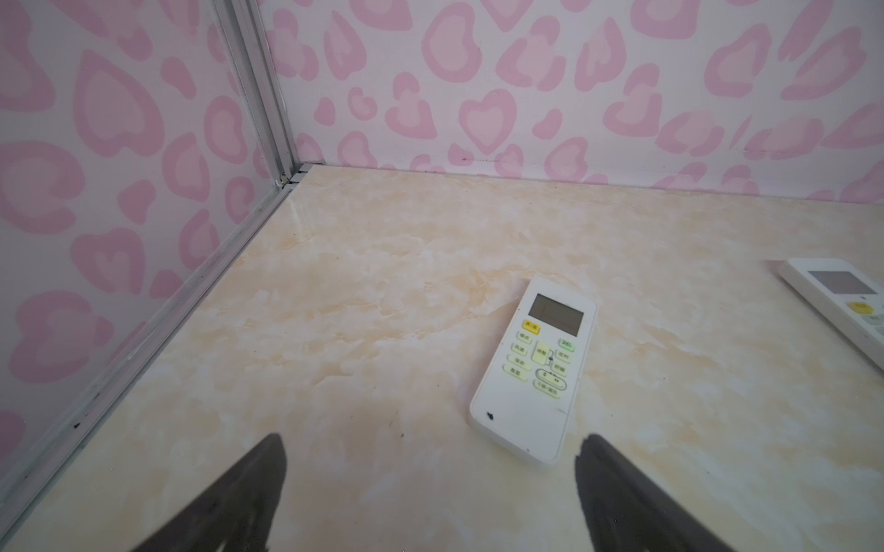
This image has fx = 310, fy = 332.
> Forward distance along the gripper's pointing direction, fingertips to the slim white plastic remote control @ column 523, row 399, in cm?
7.6
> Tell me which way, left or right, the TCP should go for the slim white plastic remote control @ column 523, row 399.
right
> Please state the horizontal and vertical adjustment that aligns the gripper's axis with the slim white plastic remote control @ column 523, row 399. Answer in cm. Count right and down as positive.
(5.9, 6.1)
